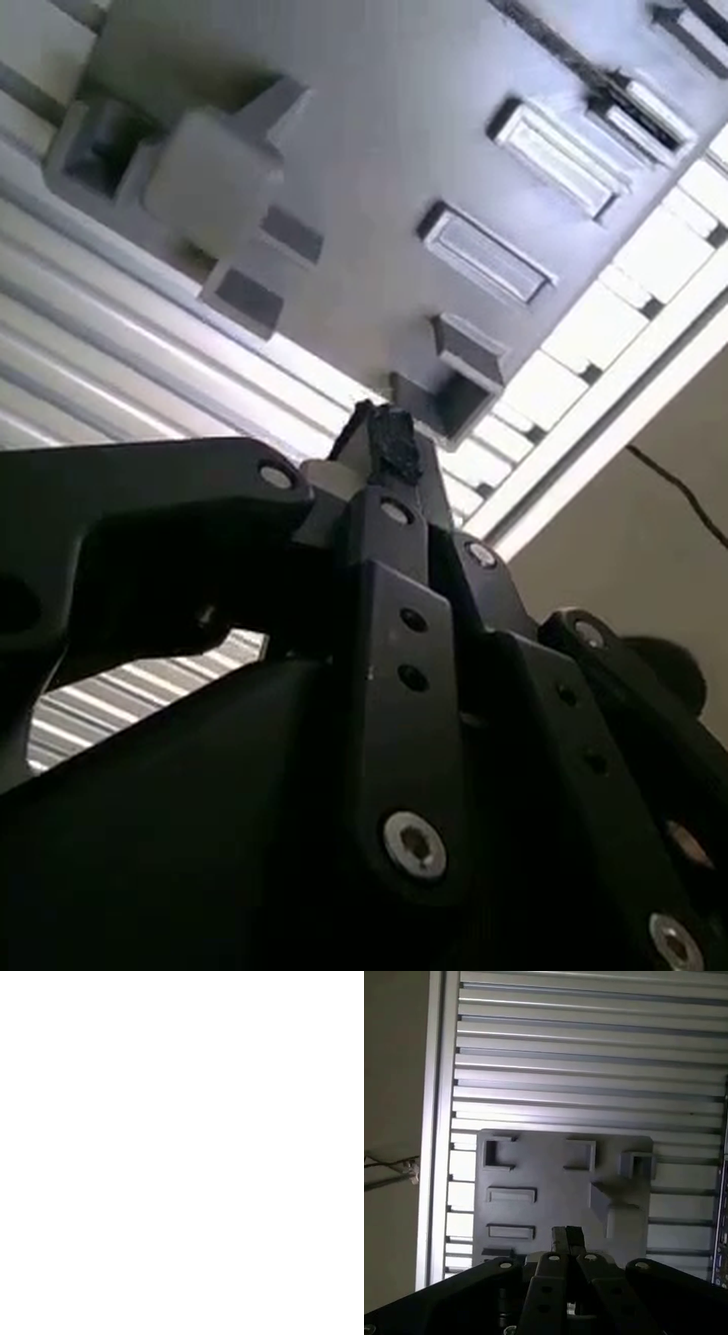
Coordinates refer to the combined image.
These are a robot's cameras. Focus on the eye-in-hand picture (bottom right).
Question: How far away does the flat grey plastic holder tray at pixel (549, 1191) sit from the point where this was shot? (Unit: m) Leave out the unit.
Answer: 0.367

Question: Estimate the camera's range to the point at (379, 1102). (Unit: m) Leave out the unit.
Answer: 1.125

Question: Find the depth of the point at (557, 1196). (Unit: m) Leave out the unit.
Answer: 0.368

Question: Distance of the point at (642, 1037) from the lens? (Unit: m) Leave out the unit.
Answer: 0.369

Question: What's the z-distance of the point at (672, 1018) from the camera? (Unit: m) Leave out the unit.
Answer: 0.368

Question: How long would a straight line from the flat grey plastic holder tray at pixel (549, 1191) to the point at (675, 1241) be? (Unit: m) Leave out the unit.
Answer: 0.175

Question: i need the depth for the point at (422, 1235)
(Unit: m) Leave out the unit.
Answer: 0.375

Question: What's the camera depth reading for the point at (675, 1241)? (Unit: m) Leave out the unit.
Answer: 0.381

